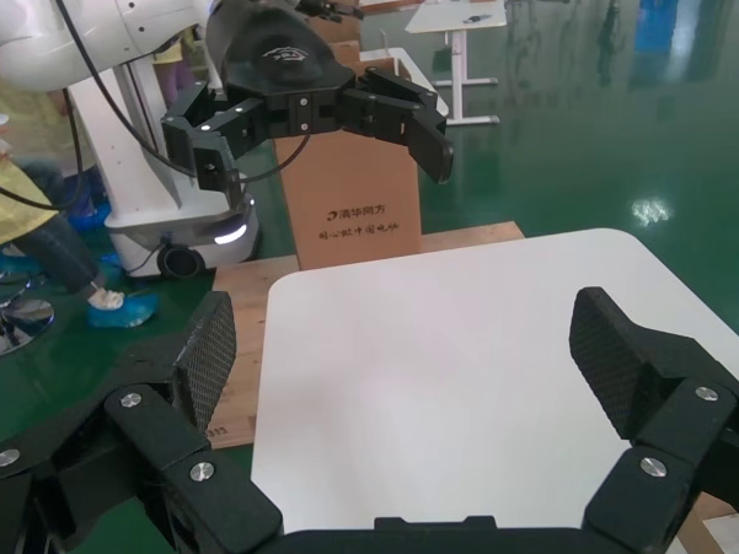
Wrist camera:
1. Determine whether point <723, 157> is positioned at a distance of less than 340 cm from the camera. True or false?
True
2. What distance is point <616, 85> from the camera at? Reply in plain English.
319 cm or so.
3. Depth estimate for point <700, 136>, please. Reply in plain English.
259 cm or so.
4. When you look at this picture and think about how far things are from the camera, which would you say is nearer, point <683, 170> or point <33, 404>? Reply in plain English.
Point <33, 404>, I think.
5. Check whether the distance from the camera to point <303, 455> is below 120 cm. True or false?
True
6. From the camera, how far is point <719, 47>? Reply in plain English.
That's 357 cm.
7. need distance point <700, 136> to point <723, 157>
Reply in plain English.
It's about 23 cm.
